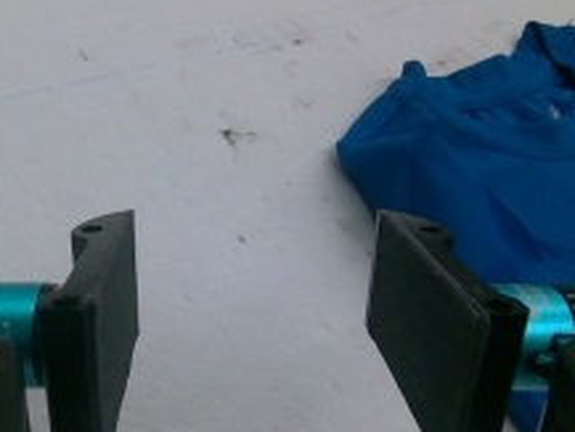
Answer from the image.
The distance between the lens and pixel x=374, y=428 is 15 cm.
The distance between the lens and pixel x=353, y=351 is 16 cm.
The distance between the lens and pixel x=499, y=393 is 8 cm.
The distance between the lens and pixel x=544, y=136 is 27 cm.
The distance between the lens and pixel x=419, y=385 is 9 cm.
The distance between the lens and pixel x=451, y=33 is 32 cm.
